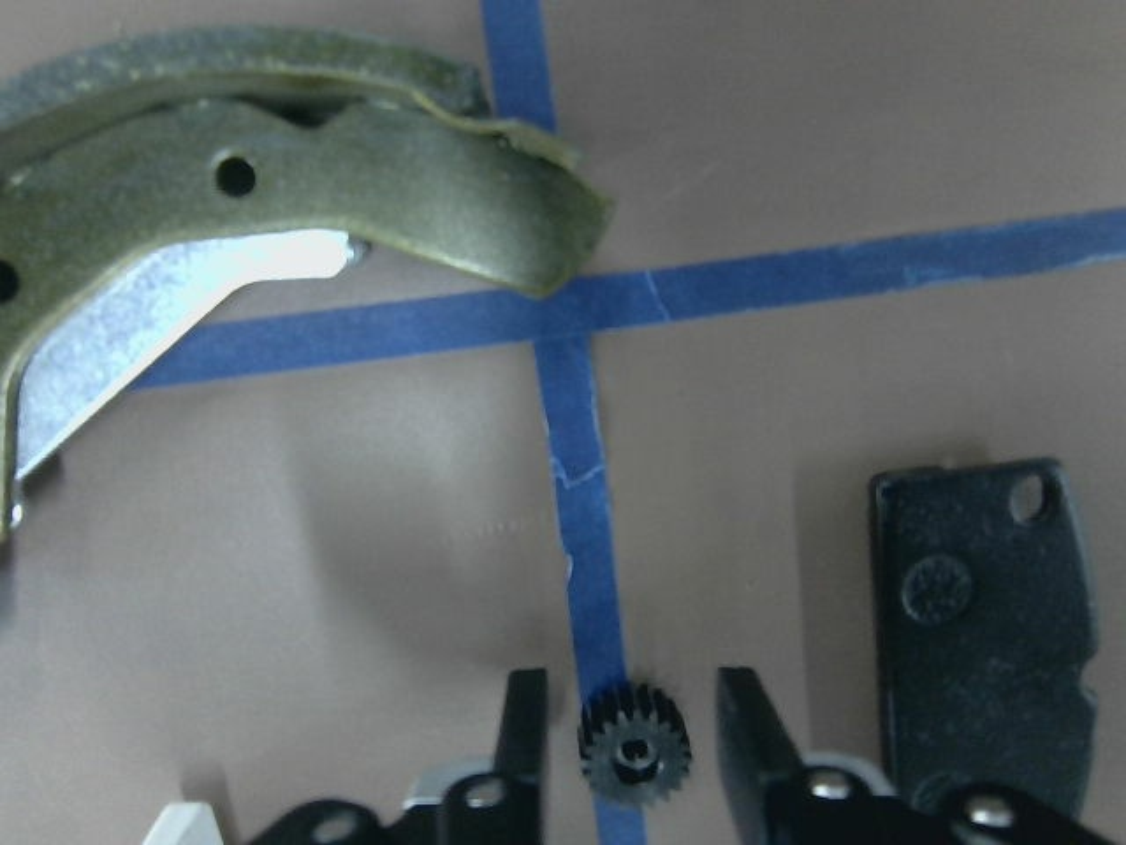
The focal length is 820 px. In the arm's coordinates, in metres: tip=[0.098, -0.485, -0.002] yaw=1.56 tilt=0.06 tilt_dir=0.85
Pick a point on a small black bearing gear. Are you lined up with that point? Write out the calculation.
Small black bearing gear: pixel (632, 754)
Where the gripper would land: (631, 718)
Error right in the picture ≈ 0.000 m
Error up in the picture ≈ -0.005 m
Picture right, in the arm's axes = (cos(yaw), sin(yaw)) = (cos(1.56), sin(1.56)) = (0.011, 1.000)
Picture up, in the arm's axes = (-sin(yaw), cos(yaw)) = (-1.000, 0.011)
Move = error right × picture right + error up × picture up = 0.000 × (0.011, 1.000) + (-0.005) × (-1.000, 0.011) = (0.005, 0.000) m
Target = tip + move = (0.098, -0.485) + (0.005, 0.000) = (0.103, -0.485) m
Length of the move = √(0.005² + 0.000²) = 0.005 m
Lined up (within 0.02 m)? 0.005 < 0.02, so yes
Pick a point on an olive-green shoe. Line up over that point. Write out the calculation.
Olive-green shoe: pixel (266, 159)
Where the gripper would land: (631, 718)
Error right in the picture ≈ -0.056 m
Error up in the picture ≈ 0.104 m
Picture right, in the arm's axes = (cos(yaw), sin(yaw)) = (cos(1.56), sin(1.56)) = (0.011, 1.000)
Picture up, in the arm's axes = (-sin(yaw), cos(yaw)) = (-1.000, 0.011)
Move = error right × picture right + error up × picture up = -0.056 × (0.011, 1.000) + 0.104 × (-1.000, 0.011) = (-0.105, -0.055) m
Target = tip + move = (0.098, -0.485) + (-0.105, -0.055) = (-0.007, -0.540) m
Length of the move = √((-0.105)² + (-0.055)²) = 0.119 m
Lined up before moving (within 0.02 m)? 0.119 ≥ 0.02, so no
